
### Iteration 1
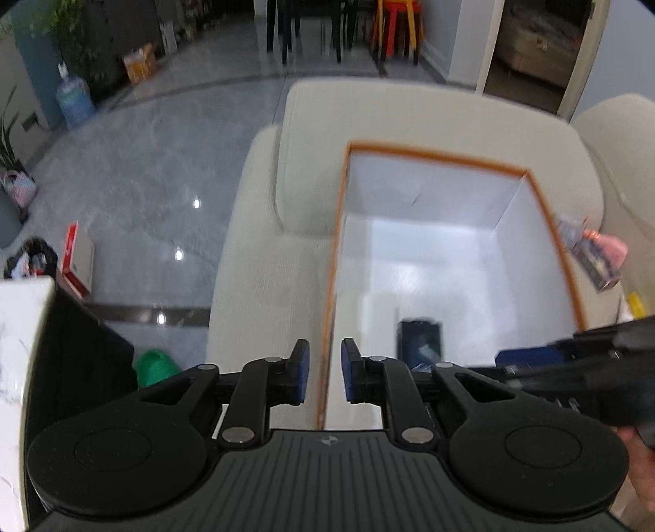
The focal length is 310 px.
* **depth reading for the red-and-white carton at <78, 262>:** 73.7 centimeters.
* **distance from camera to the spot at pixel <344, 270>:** 35.2 centimeters.
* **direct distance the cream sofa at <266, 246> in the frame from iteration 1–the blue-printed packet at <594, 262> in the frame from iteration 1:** 49.7 centimeters.

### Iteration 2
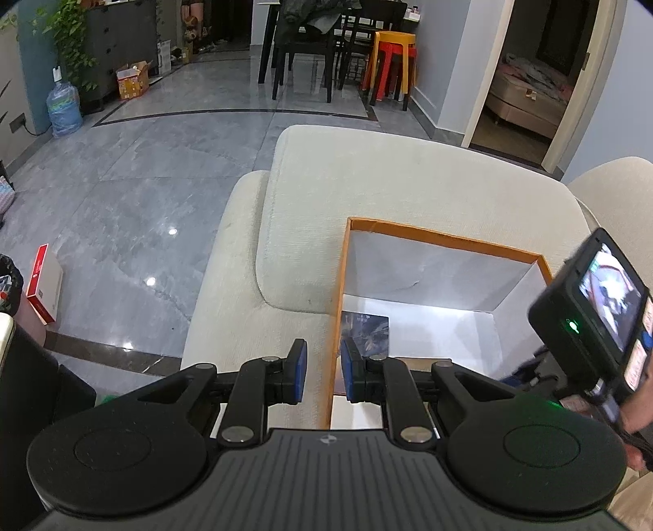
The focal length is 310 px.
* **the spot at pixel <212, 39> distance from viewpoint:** 353.2 centimeters.
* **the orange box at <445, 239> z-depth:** 27.3 centimeters.

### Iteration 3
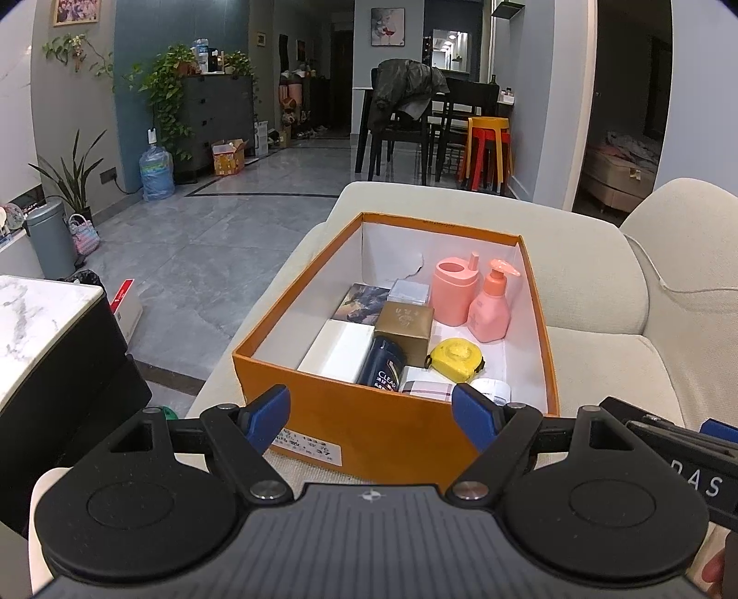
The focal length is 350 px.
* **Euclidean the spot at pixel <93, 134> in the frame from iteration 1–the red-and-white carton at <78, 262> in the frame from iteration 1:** 139.1 centimeters.
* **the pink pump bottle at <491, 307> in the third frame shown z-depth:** 37.1 centimeters.
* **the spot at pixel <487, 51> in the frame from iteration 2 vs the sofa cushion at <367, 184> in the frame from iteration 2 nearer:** The sofa cushion at <367, 184> in the frame from iteration 2.
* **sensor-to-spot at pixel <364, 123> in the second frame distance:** 168.0 centimeters.
